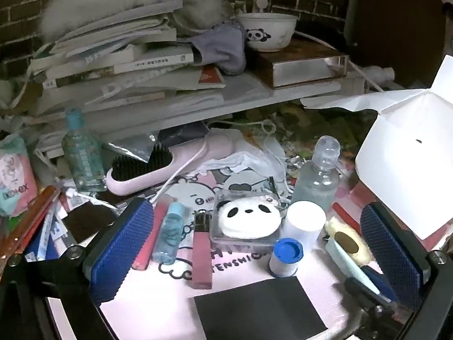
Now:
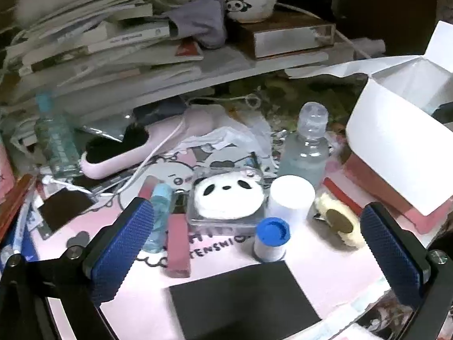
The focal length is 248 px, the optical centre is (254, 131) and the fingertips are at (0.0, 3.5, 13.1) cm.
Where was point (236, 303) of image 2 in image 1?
[251, 312]
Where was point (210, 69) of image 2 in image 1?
[231, 97]
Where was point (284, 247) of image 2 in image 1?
[297, 265]
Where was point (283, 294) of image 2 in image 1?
[294, 306]
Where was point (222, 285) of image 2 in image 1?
[239, 296]
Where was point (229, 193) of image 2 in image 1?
[250, 216]
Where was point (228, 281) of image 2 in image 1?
[245, 293]
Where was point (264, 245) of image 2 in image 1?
[279, 262]
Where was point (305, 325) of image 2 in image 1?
[313, 333]
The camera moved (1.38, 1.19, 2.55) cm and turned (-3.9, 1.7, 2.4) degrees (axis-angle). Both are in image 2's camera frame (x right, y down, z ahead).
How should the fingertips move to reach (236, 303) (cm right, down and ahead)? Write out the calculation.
In image 1: (251, 312)
Lens distortion: too large to triangulate
Depth by eye ≈ 15.0 cm
Right of the camera ≈ -1.3 cm
Down from the camera ≈ 12.6 cm
From the fingertips = (right, down, depth) - fingertips = (-1.3, 12.6, 15.0) - (0.0, 3.5, 13.1) = (-1.3, 9.1, 1.9) cm
Would closing now pinch that exact spot? no
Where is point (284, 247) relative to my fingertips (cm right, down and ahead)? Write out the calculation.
In image 1: (297, 265)
Lens distortion: too large to triangulate
Depth by eye ≈ 19.1 cm
Right of the camera ≈ 2.6 cm
Down from the camera ≈ 9.8 cm
From the fingertips = (right, down, depth) - fingertips = (2.6, 9.8, 19.1) - (0.0, 3.5, 13.1) = (2.6, 6.3, 6.0) cm
Would closing now pinch that exact spot? no
